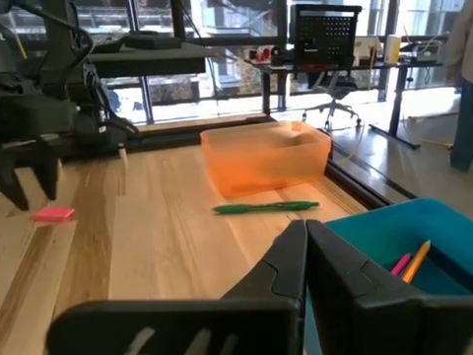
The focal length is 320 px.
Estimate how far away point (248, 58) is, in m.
2.673
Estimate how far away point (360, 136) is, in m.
3.384
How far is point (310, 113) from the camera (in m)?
3.724
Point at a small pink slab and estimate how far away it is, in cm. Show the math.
Position in the image: (53, 214)
Edge pixels: (34, 213), (73, 213)
Apparent size = 73 − 34 = 39 px
Real size ≈ 4.8 cm
Distance from the camera = focal length × real size ÷ apparent size = 320 × 4.8 ÷ 39 = 39.4 cm
